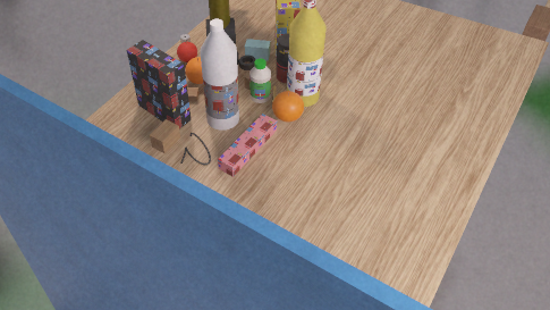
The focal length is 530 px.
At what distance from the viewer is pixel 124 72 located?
2.482 meters

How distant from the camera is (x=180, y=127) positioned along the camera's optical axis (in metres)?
1.399

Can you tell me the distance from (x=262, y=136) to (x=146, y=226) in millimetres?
607

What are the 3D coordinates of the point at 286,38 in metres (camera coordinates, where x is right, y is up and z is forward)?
(0.029, 0.318, 1.443)

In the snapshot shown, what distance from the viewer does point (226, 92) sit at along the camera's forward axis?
4.273 feet

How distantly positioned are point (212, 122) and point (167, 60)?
0.680ft

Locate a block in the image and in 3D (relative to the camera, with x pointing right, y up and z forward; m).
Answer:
(257,49), at (-0.052, 0.312, 1.563)

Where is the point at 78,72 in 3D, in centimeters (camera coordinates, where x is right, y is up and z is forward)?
(-95.6, 40.2, 247.7)

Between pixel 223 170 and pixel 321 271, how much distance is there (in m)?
0.749

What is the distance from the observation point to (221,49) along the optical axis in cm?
121.5

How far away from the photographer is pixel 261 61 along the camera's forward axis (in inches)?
55.00

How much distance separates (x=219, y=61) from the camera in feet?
4.019

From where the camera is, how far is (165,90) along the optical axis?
1296mm

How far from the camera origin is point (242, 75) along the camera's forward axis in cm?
154.5

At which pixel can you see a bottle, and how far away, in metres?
[306,52], 1.323 metres

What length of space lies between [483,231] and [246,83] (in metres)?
1.022
